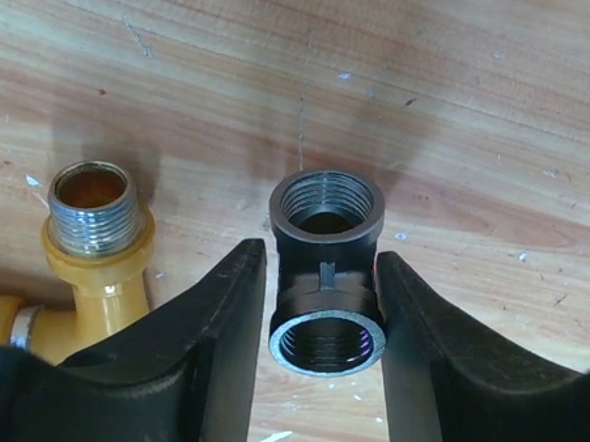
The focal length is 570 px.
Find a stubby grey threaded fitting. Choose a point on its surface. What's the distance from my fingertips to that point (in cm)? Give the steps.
Where the fingertips would meet: at (318, 257), depth ≈ 14.9 cm
Stubby grey threaded fitting: at (97, 215), depth ≈ 13.0 cm
Ahead = object depth - fingertip depth = 13.0 - 14.9 = -1.9 cm
Right of the fingertips ≈ -5.1 cm
Down from the fingertips ≈ -1.2 cm
Straight-line distance = √(ahead² + right² + down²) = √((-1.9)² + (-5.1)² + (-1.2)²) = 5.6 cm
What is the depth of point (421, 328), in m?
0.090
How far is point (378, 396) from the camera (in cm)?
22.8
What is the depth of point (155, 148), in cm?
14.5
